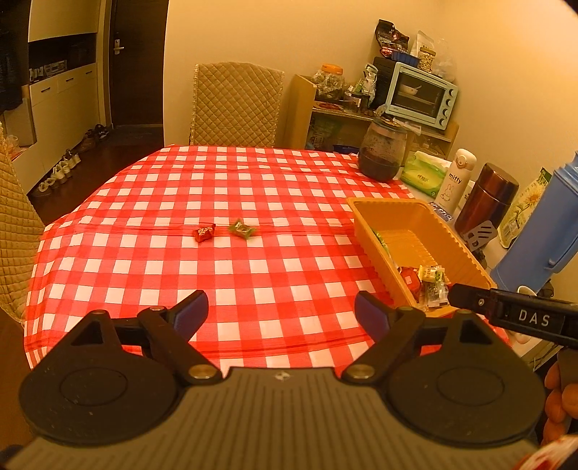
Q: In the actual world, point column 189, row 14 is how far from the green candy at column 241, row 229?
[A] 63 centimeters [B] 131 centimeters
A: B
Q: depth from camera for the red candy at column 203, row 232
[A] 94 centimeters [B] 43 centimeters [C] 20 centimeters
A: B
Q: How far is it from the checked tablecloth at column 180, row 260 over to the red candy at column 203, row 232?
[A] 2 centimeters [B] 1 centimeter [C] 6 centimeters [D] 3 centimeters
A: C
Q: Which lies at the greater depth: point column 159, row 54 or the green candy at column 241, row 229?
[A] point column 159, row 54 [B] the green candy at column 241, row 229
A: A
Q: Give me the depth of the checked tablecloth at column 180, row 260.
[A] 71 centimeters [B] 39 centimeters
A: B
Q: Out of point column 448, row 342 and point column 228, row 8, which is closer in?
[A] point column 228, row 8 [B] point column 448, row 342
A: B
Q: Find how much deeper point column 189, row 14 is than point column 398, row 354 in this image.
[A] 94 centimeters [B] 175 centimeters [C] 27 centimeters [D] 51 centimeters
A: A
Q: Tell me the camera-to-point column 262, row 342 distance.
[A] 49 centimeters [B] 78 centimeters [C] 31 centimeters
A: C
